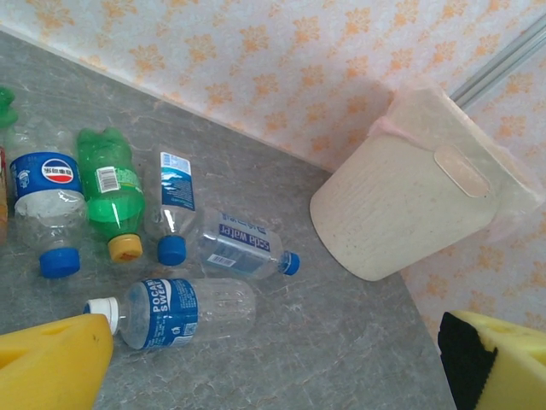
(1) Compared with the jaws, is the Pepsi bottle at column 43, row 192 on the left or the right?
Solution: The answer is left.
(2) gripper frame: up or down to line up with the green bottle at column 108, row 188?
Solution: To aim directly at the green bottle at column 108, row 188, the end effector must shift, in its own frame, down.
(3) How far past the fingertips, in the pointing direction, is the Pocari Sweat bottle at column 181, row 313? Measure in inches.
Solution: I'd say 6.2 in.
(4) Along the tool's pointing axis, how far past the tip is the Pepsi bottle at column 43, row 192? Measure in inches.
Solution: 7.9 in or so.
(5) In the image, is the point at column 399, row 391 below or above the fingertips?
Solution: The point at column 399, row 391 appears below the fingertips in the image.
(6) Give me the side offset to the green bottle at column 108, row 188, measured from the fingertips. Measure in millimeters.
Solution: About 166 mm to the left.
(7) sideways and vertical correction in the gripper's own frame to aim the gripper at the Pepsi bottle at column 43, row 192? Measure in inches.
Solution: Move 8.1 in to the left and 1.8 in down.
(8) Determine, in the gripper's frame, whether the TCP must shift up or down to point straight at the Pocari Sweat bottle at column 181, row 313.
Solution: It's down in the gripper's frame.
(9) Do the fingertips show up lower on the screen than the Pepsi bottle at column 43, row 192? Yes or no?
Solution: Yes.
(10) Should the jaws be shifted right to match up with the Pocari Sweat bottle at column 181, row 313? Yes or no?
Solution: No
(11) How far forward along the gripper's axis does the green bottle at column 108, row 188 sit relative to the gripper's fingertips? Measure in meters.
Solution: The green bottle at column 108, row 188: 0.238 m.
